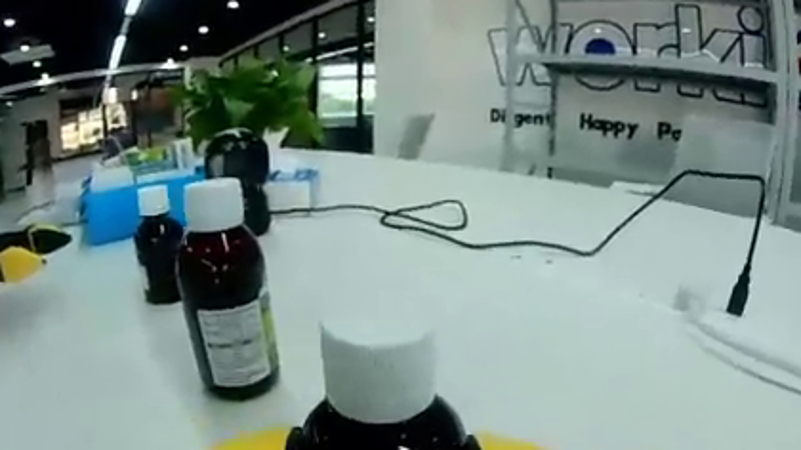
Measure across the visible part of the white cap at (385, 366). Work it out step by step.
Physical size ≈ 2.5 cm
Edges: (325, 372), (433, 362)
Size in pixels = √((433 - 325)² + (372 - 362)²) = 108 px
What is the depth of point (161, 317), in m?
0.285
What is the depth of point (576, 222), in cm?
57.0
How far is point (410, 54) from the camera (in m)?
2.881
